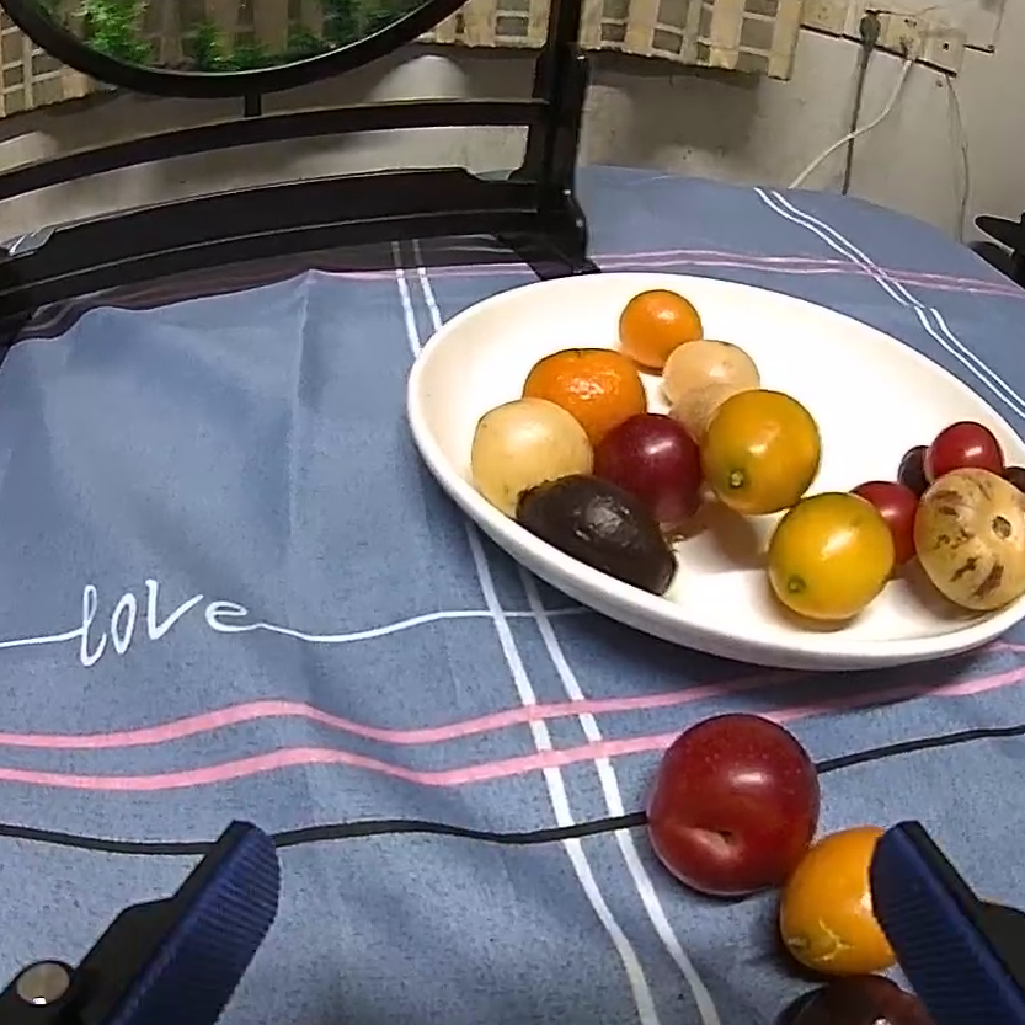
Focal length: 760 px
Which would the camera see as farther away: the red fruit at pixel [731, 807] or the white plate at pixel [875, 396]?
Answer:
The white plate.
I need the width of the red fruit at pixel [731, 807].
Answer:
Around 3.8 cm.
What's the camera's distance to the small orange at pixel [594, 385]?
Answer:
Around 25.1 cm.
